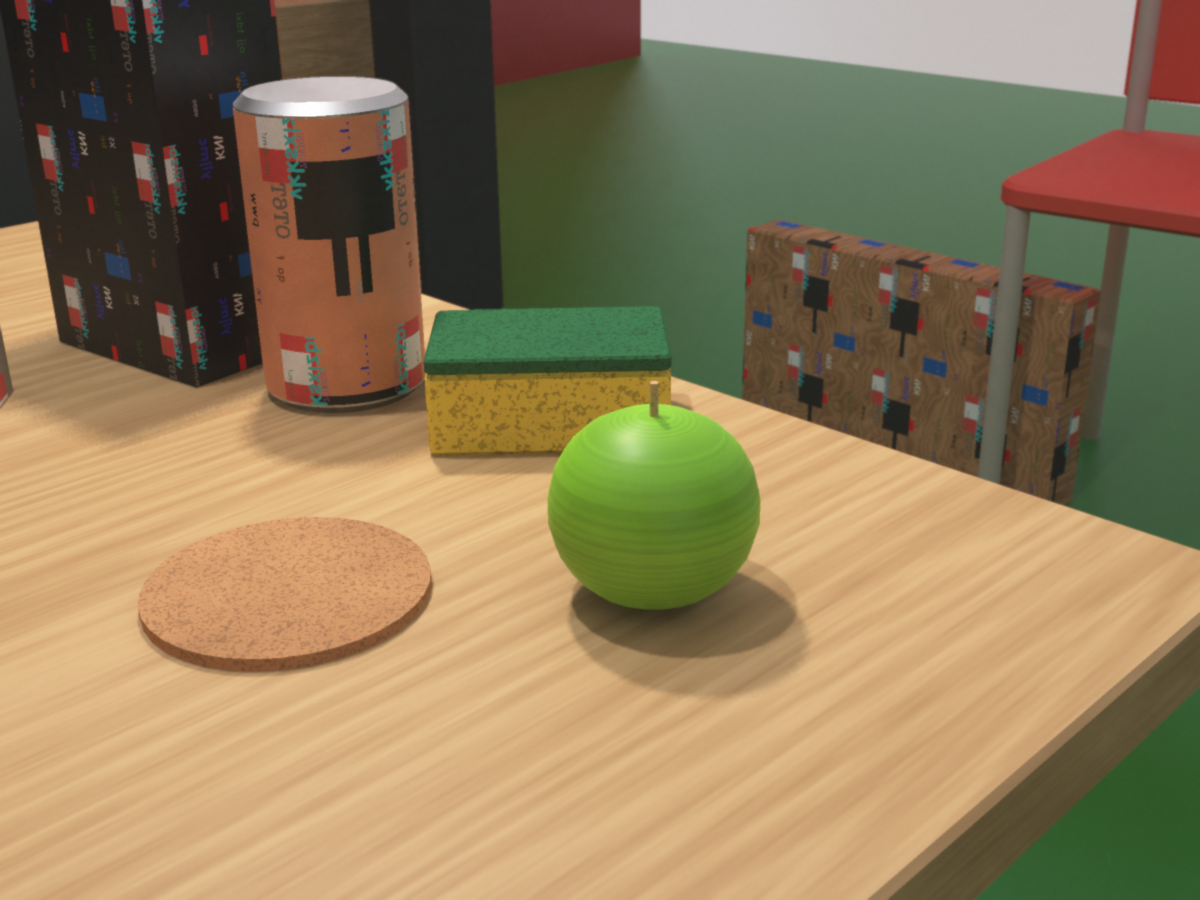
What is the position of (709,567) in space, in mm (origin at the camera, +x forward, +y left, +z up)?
(391, -31, -33)

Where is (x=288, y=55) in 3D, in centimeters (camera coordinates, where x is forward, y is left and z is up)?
(248.9, 55.4, 70.2)

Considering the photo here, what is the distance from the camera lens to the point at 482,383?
1.659 feet

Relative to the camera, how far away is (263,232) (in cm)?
53.2

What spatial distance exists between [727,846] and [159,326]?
14.58 inches

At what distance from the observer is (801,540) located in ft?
1.490

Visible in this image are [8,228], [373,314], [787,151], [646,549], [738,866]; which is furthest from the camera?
[787,151]

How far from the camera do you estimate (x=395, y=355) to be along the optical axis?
55.6 centimetres

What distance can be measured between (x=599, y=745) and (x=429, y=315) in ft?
1.161

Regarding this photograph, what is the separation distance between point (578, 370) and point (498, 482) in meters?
0.050

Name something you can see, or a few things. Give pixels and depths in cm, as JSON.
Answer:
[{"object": "can", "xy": [332, 240], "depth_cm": 52.6}]

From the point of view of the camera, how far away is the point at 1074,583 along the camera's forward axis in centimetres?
42.6

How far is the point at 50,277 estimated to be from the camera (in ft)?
2.051

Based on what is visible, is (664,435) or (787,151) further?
(787,151)

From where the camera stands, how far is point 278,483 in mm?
499

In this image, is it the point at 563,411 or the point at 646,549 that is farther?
the point at 563,411

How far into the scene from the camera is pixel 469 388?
19.93 inches

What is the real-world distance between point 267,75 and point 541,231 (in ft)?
8.791
